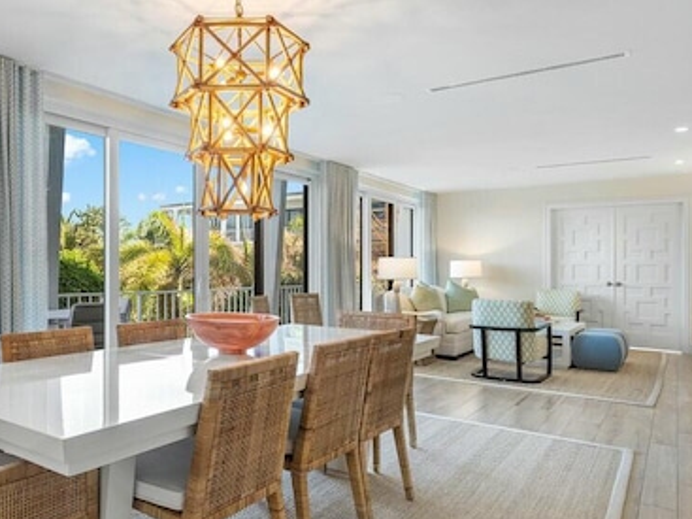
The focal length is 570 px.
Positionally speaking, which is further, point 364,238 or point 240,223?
point 364,238

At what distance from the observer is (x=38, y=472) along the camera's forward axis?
1.40 metres

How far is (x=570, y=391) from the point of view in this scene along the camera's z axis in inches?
220

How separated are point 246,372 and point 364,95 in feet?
10.0

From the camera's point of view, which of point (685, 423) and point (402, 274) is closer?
point (685, 423)

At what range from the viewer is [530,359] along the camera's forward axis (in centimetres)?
618

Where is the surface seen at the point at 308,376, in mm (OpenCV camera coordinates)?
(-149, 438, 2110)

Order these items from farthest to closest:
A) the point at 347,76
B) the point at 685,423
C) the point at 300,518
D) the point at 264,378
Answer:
the point at 685,423 > the point at 347,76 > the point at 300,518 > the point at 264,378

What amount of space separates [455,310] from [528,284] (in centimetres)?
166

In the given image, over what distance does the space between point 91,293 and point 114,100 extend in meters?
1.51

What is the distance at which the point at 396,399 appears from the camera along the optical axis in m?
2.80

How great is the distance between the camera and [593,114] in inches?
200

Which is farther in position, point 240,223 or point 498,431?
point 240,223

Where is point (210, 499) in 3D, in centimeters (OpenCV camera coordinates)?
(-40, 71, 161)

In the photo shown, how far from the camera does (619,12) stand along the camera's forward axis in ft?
10.2

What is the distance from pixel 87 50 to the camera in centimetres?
318

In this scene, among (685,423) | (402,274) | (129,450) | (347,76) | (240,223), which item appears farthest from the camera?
(402,274)

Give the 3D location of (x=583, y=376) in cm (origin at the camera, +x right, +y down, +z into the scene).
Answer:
(241, 123, 638)

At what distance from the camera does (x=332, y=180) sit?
6736 millimetres

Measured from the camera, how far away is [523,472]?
337 cm

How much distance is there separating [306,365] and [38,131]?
2432 mm

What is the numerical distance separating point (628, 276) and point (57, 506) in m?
8.78

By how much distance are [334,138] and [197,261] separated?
181cm
